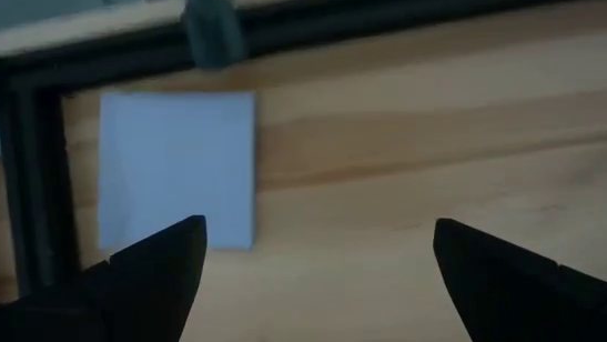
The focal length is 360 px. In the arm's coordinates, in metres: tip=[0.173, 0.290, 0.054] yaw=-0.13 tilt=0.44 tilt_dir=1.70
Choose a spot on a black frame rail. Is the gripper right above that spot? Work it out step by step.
Black frame rail: at (21, 162)
Where the gripper would land: (332, 227)
Error right in the image ≈ -0.147 m
Error up in the image ≈ 0.030 m
Image right, in the arm's axes = (cos(yaw), sin(yaw)) = (cos(-0.13), sin(-0.13)) = (0.992, -0.130)
Image up, in the arm's axes = (-sin(yaw), cos(yaw)) = (0.130, 0.992)
Move = error right × image right + error up × image up = -0.147 × (0.992, -0.130) + 0.030 × (0.130, 0.992) = (-0.142, 0.049) m
Target = tip + move = (0.173, 0.290) + (-0.142, 0.049) = (0.031, 0.339) m
Length of the move = √((-0.142)² + 0.049²) = 0.150 m
Lined up (within 0.02 m)? 0.150 ≥ 0.02, so no
